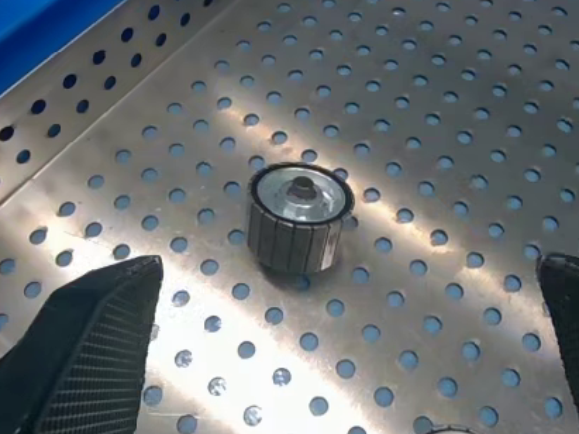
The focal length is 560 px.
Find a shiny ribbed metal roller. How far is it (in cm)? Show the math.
Pixel: (302, 203)
Opposite edges: (300, 164), (300, 272)
Size in pixels = 272 - 164 = 108 px
Actual size: about 4.1 cm
Distance = focal length * actual size / size in pixels = 560 * 4.1 / 108 = 21.3 cm
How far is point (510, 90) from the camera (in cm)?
26.5
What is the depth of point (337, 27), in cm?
28.1
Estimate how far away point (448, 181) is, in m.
0.24
